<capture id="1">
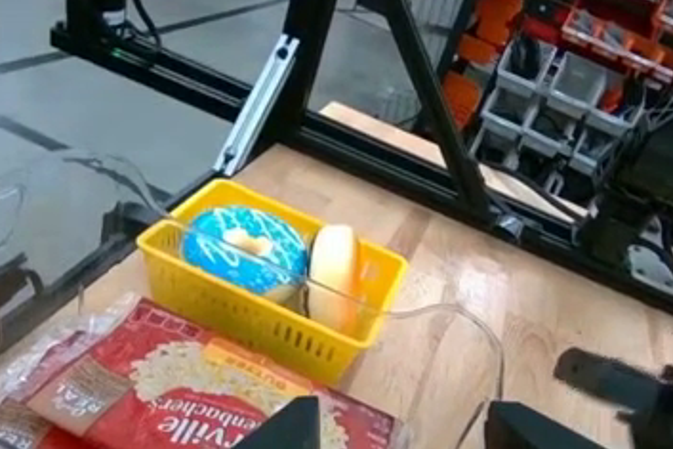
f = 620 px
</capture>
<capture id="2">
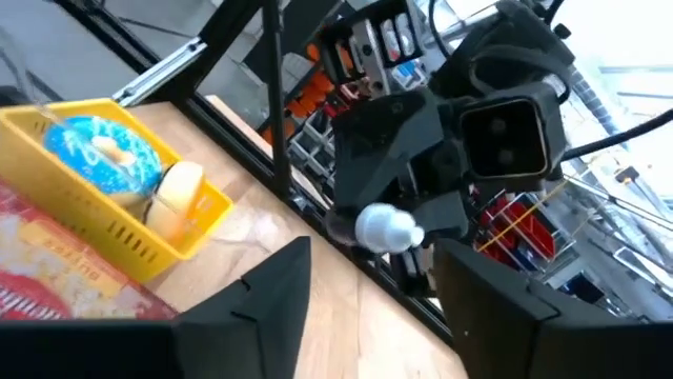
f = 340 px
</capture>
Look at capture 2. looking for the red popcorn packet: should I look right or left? left
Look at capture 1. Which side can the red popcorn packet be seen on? left
